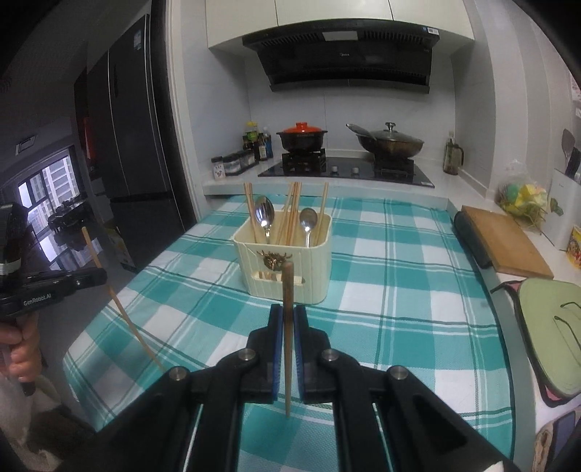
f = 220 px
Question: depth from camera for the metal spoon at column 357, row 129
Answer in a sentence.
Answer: The camera is separated from the metal spoon at column 357, row 129 by 66.8 cm.

